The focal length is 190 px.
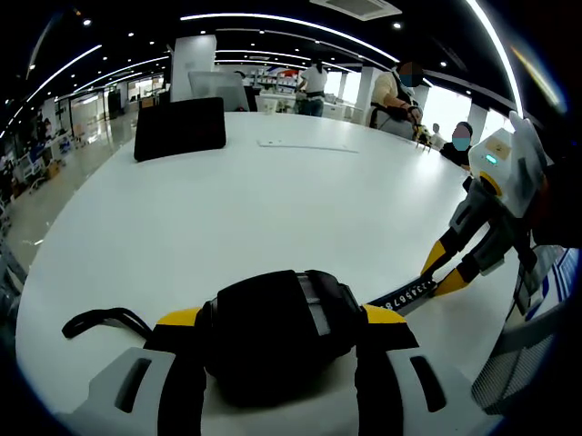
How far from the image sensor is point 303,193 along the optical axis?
298 mm

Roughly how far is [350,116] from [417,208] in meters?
4.712

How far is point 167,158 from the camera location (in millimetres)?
354

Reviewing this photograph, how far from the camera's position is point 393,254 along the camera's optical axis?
218mm

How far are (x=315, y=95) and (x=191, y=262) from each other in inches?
110.89

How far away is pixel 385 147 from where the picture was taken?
0.713 m

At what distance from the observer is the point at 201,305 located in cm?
14.1

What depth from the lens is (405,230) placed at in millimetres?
264

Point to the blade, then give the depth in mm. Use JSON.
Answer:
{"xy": [405, 294], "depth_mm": 155}

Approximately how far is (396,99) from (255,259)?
149.9cm

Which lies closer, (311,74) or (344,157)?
(344,157)

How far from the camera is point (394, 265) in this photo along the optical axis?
20.4cm

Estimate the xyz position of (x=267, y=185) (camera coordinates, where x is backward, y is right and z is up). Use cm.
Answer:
(-30.2, -3.1, 5.8)

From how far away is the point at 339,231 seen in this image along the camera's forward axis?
0.789 feet

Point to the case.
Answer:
(274,351)

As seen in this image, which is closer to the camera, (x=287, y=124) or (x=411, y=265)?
(x=411, y=265)

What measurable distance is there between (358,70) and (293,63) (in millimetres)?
2056

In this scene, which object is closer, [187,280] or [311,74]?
[187,280]

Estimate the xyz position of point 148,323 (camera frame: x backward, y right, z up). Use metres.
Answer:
(-0.114, -0.117, -0.086)
